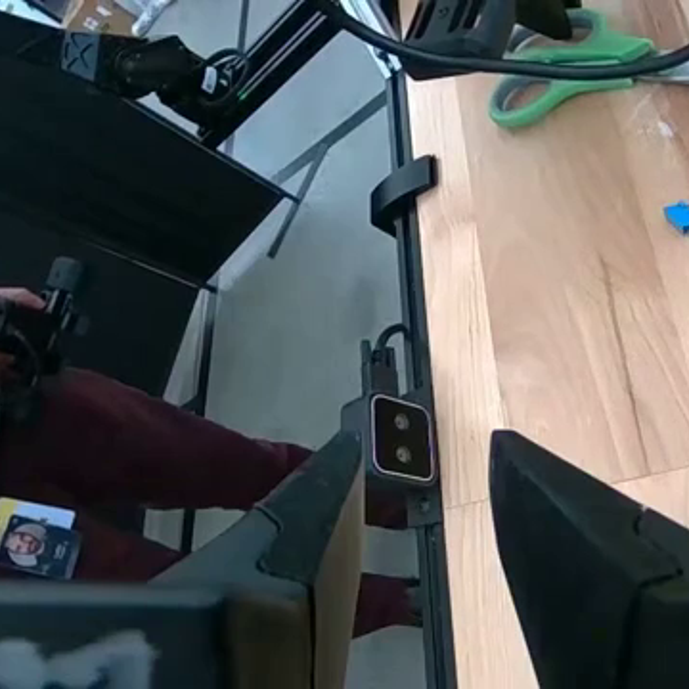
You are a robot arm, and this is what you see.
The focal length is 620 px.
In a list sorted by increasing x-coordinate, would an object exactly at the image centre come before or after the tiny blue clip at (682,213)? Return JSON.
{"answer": "before"}
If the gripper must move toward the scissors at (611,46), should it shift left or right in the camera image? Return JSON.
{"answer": "right"}
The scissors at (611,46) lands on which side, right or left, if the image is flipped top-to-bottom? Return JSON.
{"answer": "right"}
